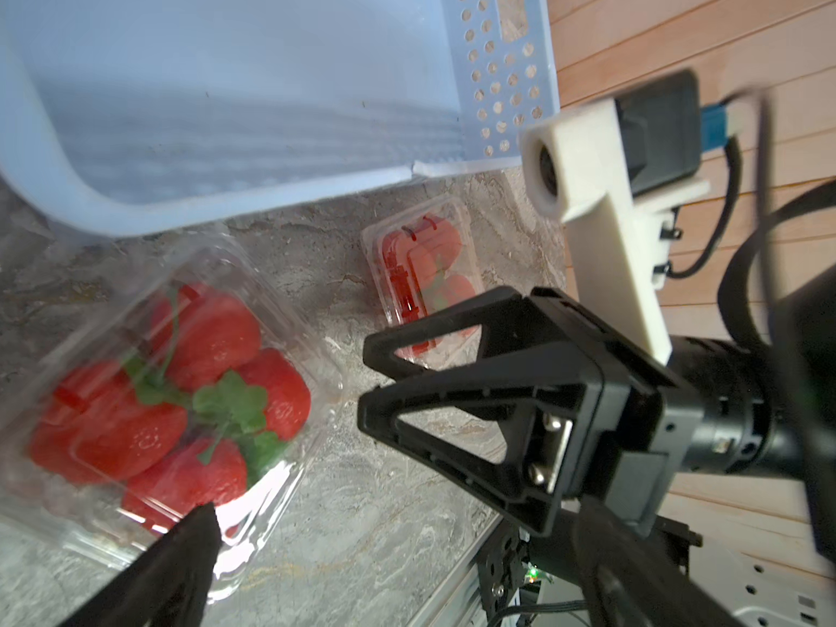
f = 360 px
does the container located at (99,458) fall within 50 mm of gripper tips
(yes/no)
no
